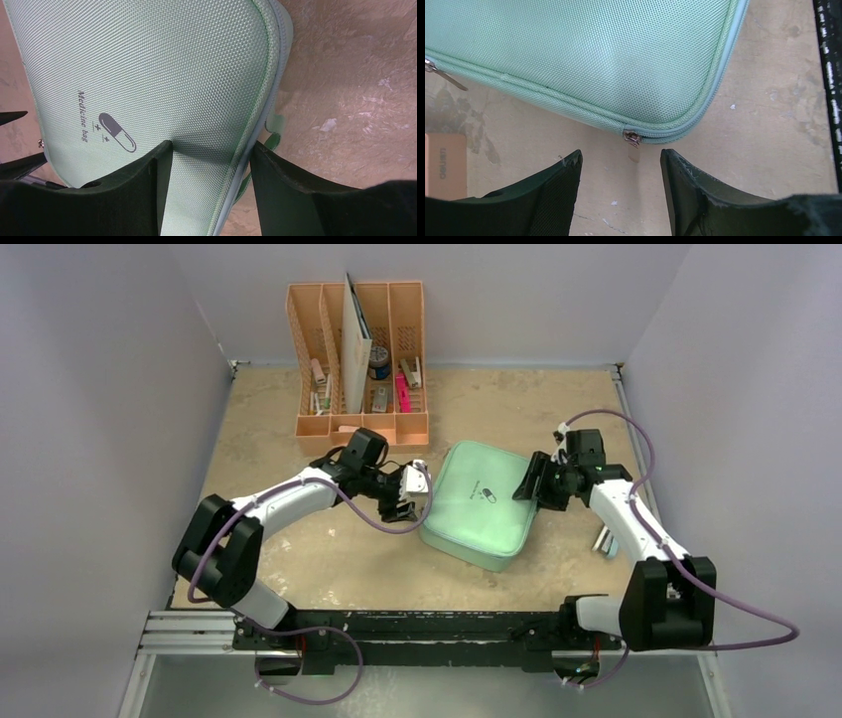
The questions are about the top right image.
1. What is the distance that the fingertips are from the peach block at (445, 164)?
20 cm
